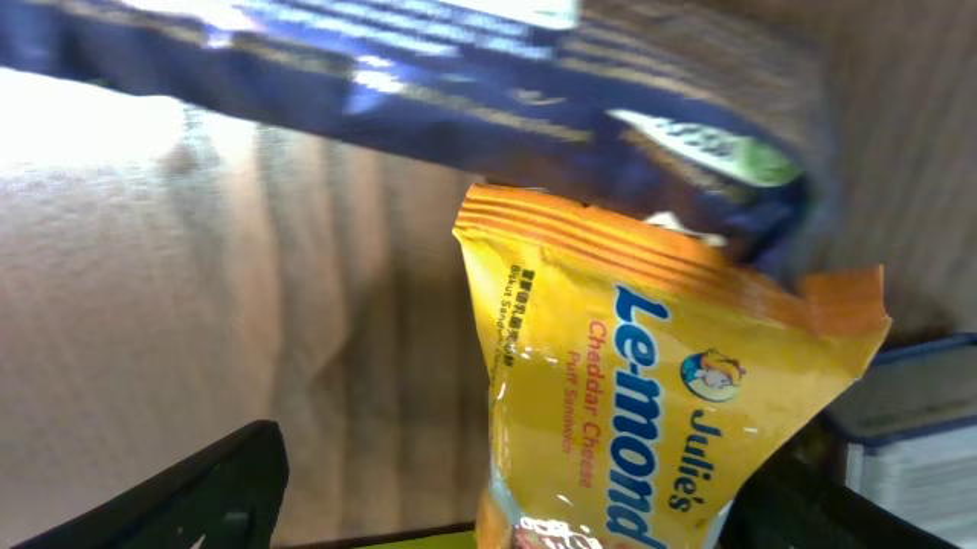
Operator: Approaching the blue wrapper: gripper up or down in frame?
Robot: up
Operator: In camera terms, the target is the packet @ (666, 365): what left/right, up/down and forward/back move should the blue wrapper @ (635, 105) make to get there? [centimeters]
Robot: right: 0.7 cm; down: 3.1 cm; forward: 1.2 cm
